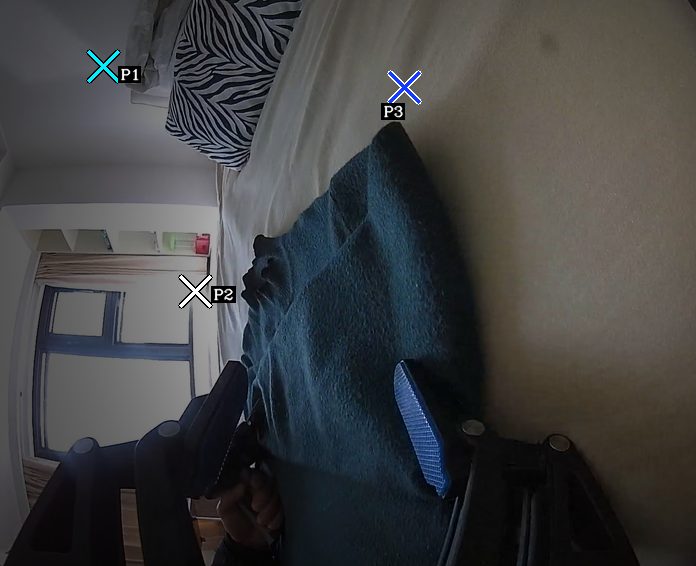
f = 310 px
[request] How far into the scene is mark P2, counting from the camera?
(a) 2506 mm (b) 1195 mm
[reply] a
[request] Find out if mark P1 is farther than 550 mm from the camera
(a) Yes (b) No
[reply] a
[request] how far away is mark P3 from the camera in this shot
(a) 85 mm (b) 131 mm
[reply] b
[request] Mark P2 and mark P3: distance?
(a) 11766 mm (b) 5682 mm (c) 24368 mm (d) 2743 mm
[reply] d
